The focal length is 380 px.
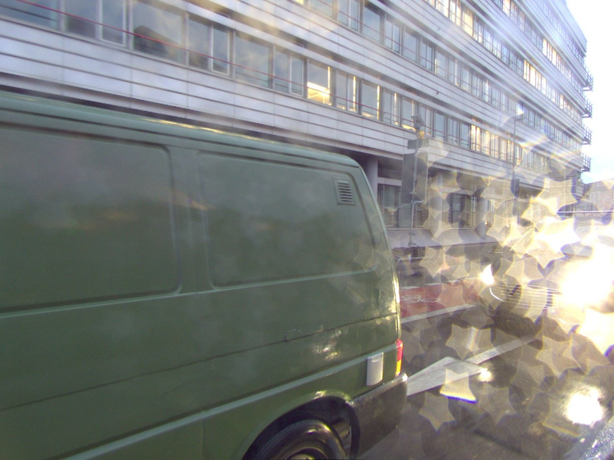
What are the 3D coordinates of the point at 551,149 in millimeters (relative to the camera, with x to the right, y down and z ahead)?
(22031, -6989, 33418)

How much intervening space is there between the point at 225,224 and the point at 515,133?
3141 cm

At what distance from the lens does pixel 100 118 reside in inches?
52.5

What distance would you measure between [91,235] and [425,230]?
69.8 feet

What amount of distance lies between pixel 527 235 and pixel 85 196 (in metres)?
6.97

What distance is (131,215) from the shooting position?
1217mm

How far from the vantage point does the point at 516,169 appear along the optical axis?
26.6 metres

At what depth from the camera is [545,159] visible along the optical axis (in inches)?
1288

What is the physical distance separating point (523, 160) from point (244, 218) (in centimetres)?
3269

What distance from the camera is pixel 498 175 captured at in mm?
25462

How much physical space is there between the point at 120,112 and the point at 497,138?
28.3 m

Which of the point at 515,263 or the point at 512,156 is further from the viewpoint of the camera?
the point at 512,156

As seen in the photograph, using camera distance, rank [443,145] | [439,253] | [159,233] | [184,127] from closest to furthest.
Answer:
[159,233] < [184,127] < [439,253] < [443,145]

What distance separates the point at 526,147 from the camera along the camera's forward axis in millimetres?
28759

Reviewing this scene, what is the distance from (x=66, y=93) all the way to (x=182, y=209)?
520mm

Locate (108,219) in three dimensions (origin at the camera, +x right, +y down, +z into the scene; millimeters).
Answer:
(-584, -30, 1149)

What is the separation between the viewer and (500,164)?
25254 mm

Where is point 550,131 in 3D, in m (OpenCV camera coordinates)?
(21.94, -8.53, 33.32)

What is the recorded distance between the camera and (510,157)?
88.2 feet

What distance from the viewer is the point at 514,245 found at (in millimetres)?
6104

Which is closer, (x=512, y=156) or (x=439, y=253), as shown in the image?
(x=439, y=253)

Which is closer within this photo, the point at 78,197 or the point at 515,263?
the point at 78,197

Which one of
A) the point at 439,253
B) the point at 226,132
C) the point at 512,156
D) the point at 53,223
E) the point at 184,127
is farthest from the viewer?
the point at 512,156
